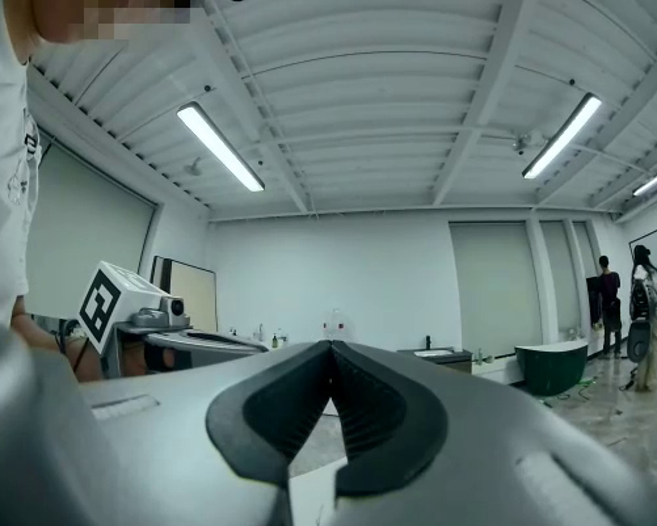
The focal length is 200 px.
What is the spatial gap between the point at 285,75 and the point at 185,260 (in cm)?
314.6

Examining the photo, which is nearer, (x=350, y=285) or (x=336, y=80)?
(x=336, y=80)

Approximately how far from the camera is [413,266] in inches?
106.86

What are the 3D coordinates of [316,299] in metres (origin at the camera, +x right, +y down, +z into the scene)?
(-0.175, 0.540, 2.901)

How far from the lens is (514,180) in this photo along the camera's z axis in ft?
6.778

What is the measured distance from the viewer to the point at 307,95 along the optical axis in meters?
1.325

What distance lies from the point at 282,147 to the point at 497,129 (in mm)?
2204

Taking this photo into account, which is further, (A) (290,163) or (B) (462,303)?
(B) (462,303)

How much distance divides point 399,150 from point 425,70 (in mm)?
943

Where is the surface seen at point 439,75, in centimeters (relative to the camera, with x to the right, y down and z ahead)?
(85.5, -143.8, 101.0)

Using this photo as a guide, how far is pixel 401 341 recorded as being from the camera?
2.546 metres

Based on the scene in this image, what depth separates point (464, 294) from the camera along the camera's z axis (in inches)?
105.42

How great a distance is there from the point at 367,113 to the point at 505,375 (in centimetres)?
378.4

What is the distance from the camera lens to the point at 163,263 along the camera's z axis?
249.8 centimetres

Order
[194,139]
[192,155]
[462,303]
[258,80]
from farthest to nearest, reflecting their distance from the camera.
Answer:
[462,303]
[192,155]
[194,139]
[258,80]

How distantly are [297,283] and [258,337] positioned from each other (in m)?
1.027

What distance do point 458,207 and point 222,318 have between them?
4.322m

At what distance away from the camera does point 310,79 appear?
1.176 metres

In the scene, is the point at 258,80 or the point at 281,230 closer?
the point at 258,80

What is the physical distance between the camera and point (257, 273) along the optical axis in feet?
10.439

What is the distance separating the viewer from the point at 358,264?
2884mm

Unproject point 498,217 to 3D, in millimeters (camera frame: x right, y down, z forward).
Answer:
(2866, -723, 2626)

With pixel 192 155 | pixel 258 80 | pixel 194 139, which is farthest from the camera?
pixel 192 155
